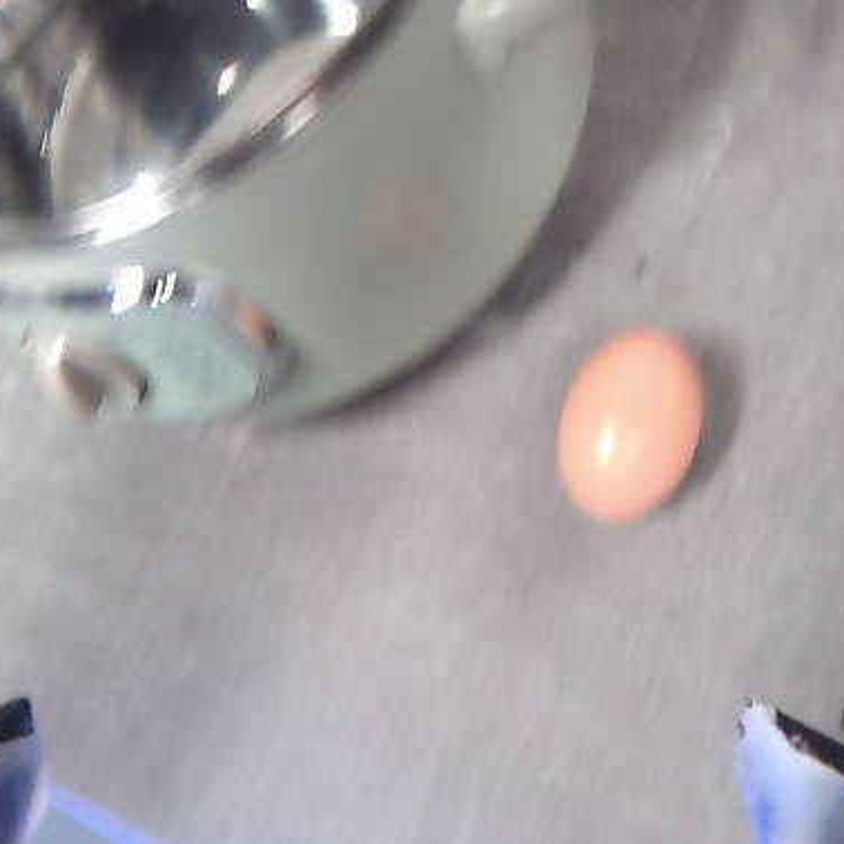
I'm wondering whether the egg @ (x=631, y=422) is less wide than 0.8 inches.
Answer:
Nope.
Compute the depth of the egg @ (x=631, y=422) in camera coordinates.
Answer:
307 millimetres.
